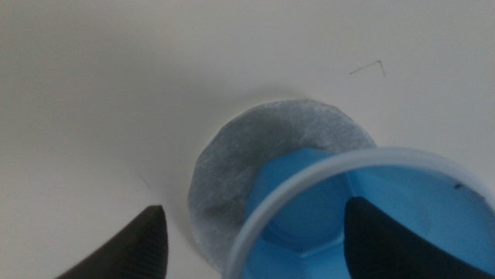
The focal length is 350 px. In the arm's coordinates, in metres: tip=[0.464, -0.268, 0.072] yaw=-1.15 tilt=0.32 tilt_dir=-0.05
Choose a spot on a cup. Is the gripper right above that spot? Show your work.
Cup: at (310, 203)
Going straight down, the gripper lands at: (246, 206)
Offset right in the image ~ 0.029 m
Offset up in the image ~ -0.001 m
Image right, in the arm's axes = (cos(yaw), sin(yaw)) = (cos(-1.15), sin(-1.15)) = (0.408, -0.913)
Image up, in the arm's axes = (-sin(yaw), cos(yaw)) = (0.913, 0.408)
Move = offset right * image right + offset up * image up = 0.029 * (0.408, -0.913) + (-0.001) * (0.913, 0.408) = (0.011, -0.027) m
New position = tip + move = (0.464, -0.268) + (0.011, -0.027) = (0.475, -0.295) m
Length of the move = sqrt(0.011**2 + (-0.027)**2) = 0.029 m
Lined up (within 0.02 m)? 0.029 >= 0.02, so no
